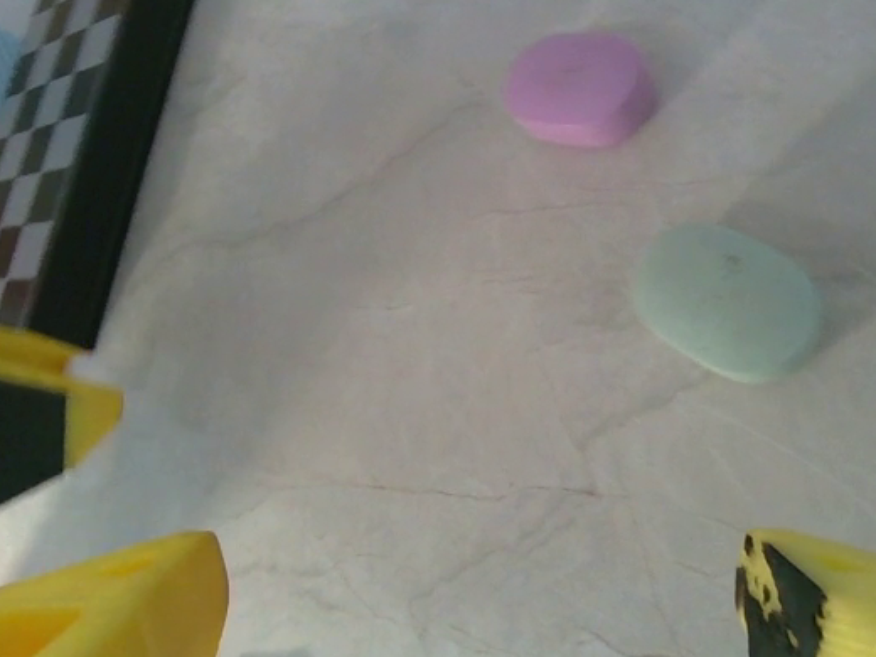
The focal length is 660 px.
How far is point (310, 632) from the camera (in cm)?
28.2
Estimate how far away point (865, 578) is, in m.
0.074
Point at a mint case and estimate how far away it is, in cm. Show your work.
Location: (728, 302)
Opposite edges: (645, 248), (809, 352)
Size in pixels = sqrt((809 - 645)^2 + (352 - 248)^2) = 194 px
True size ≈ 5.9 cm
Depth = focal length * true size / size in pixels = 660 * 5.9 / 194 = 20.1 cm
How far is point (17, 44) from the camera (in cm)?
65.5
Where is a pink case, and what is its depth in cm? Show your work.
Location: (576, 86)
Opposite edges: (504, 90), (656, 90)
Size in pixels = 656 - 504 = 152 px
True size ≈ 6.1 cm
Depth = focal length * true size / size in pixels = 660 * 6.1 / 152 = 26.5 cm
